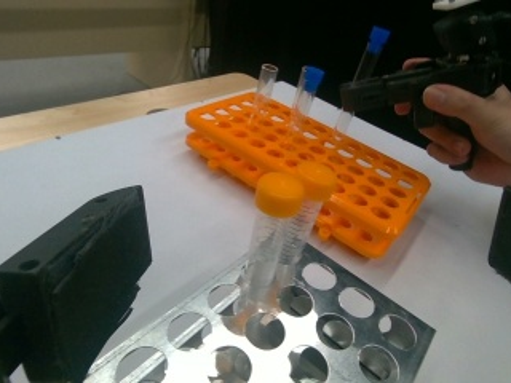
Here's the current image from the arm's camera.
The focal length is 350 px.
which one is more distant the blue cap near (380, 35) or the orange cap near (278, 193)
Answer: blue cap
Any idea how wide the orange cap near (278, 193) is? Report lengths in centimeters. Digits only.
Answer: 2.0
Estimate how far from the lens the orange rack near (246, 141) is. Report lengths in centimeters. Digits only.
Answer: 33.9
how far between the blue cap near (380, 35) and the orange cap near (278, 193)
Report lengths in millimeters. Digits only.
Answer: 237
